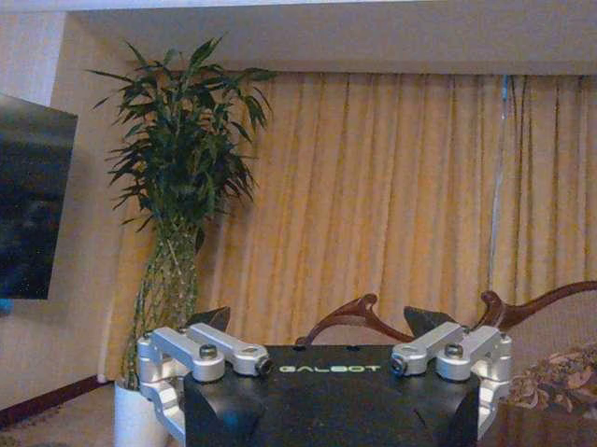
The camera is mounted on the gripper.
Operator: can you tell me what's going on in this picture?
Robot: it's a gripper's view of a room with a tall potted plant, long yellowish curtains, a dark screen on the left and some furniture with curved wooden trim.
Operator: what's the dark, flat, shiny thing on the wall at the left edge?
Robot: it looks like a tv screen.
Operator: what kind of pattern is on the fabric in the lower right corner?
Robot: it looks like a floral or leafy pattern.
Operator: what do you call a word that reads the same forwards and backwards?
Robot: it's called a palindrome.
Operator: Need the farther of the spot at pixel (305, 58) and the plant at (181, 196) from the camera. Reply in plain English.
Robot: The spot at pixel (305, 58) is farther.
